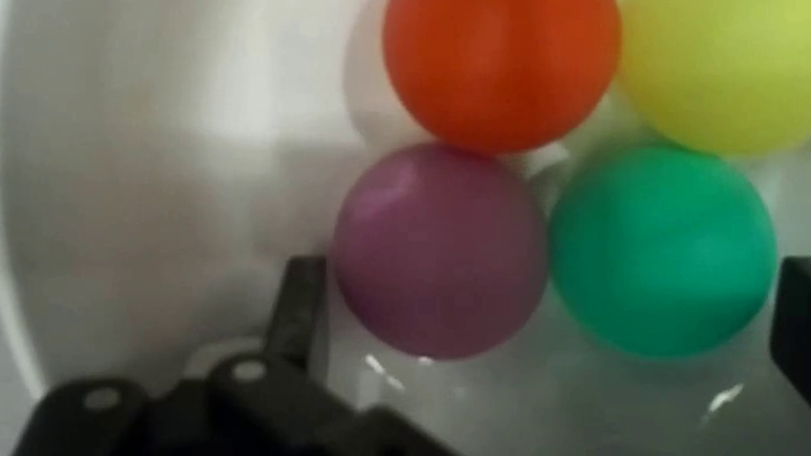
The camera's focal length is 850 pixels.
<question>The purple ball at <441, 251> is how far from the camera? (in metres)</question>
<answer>Its depth is about 0.149 m.</answer>
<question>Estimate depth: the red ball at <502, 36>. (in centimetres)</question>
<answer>13.2 cm or so.</answer>
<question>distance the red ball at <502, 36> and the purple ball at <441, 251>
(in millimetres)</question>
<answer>It's about 40 mm.</answer>
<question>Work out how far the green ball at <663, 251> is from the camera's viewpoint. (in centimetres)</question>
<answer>Estimated at 14.9 cm.</answer>
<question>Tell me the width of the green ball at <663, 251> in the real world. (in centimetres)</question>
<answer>roughly 4.0 cm</answer>
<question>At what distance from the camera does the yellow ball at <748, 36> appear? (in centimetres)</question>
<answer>It's roughly 13.6 cm from the lens.</answer>
